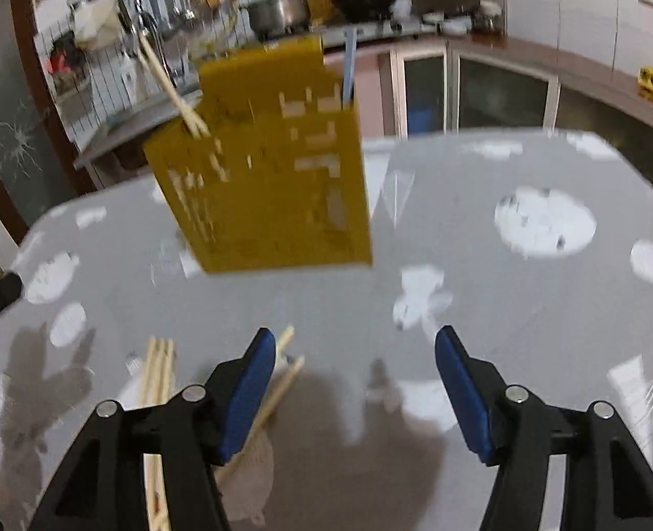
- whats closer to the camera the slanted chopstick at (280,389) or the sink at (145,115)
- The nearer to the camera, of the slanted chopstick at (280,389) and the sink at (145,115), is the slanted chopstick.
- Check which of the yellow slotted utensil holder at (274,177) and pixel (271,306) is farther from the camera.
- Comparing pixel (271,306) and the yellow slotted utensil holder at (274,177), the more distant object is pixel (271,306).
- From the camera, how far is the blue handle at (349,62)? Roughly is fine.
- From the viewpoint of this photo, the blue handle at (349,62) is 20 centimetres away.
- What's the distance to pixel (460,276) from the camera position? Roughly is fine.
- Pixel (460,276) appears at a camera distance of 23 centimetres.
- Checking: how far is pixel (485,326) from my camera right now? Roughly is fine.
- The estimated depth of pixel (485,326) from the camera is 19 centimetres.
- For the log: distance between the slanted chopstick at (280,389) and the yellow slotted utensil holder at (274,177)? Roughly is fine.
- The direct distance between the slanted chopstick at (280,389) and the yellow slotted utensil holder at (274,177) works out to 14 centimetres.
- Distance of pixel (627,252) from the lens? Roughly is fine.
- The distance between the lens and pixel (627,252) is 20 centimetres.
